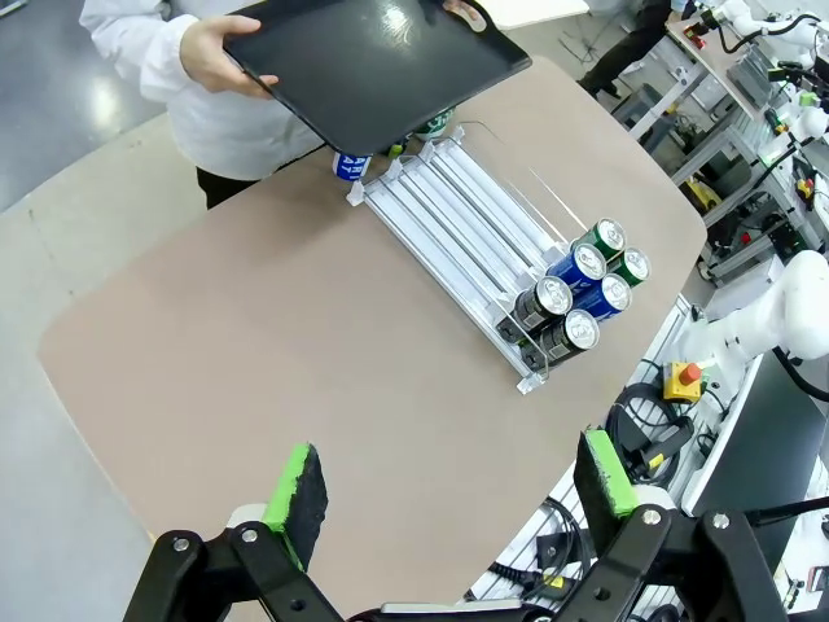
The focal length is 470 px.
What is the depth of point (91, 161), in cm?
144.1
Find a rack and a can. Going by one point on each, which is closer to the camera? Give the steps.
Rack: pixel (468, 223), depth ~ 70.7 cm
Can: pixel (545, 303), depth ~ 54.9 cm
Compare the depths: 54.9 < 70.7
Closer to the camera: can
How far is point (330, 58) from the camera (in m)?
0.490
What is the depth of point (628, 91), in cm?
270.7
